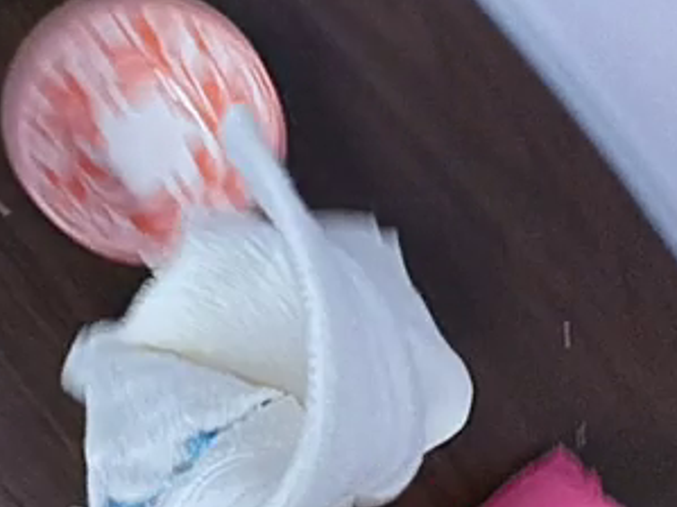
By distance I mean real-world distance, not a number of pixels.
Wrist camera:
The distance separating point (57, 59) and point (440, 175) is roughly eight inches.
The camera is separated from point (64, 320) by fourteen inches.
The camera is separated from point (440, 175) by seventeen inches.
